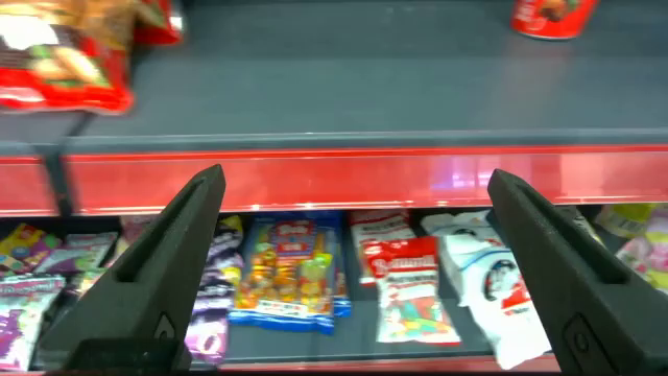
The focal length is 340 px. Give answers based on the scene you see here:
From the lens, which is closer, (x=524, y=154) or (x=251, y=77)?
(x=524, y=154)

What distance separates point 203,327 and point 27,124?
1.177 ft

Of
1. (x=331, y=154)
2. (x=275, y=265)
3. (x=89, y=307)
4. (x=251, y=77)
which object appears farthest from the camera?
(x=275, y=265)

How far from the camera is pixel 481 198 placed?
224mm

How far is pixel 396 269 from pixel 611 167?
14.16 inches

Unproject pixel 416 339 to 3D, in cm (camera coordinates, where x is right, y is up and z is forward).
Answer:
(11.9, -20.6, 48.9)

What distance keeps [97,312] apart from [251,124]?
169mm

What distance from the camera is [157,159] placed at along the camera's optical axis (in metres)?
0.21

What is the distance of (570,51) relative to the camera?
0.31m

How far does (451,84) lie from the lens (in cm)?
26.5

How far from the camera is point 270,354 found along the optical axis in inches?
19.13

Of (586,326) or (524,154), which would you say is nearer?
(586,326)

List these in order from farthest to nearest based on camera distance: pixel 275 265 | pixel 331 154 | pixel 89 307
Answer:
pixel 275 265
pixel 331 154
pixel 89 307

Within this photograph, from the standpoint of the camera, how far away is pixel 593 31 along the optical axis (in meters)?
0.34

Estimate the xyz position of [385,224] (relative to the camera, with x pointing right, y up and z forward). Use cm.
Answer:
(9.3, -5.2, 61.4)

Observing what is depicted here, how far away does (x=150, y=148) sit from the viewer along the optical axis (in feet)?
0.70

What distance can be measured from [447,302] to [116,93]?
50.2 centimetres

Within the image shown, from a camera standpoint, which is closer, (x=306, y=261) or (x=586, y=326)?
(x=586, y=326)

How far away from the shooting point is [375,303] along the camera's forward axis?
534mm

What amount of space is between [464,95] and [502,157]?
63 mm

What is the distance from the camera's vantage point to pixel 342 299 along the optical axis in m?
0.53

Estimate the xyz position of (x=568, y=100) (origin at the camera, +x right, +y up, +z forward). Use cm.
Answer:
(16.9, 6.8, 24.6)

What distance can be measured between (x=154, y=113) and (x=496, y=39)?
31.1 centimetres
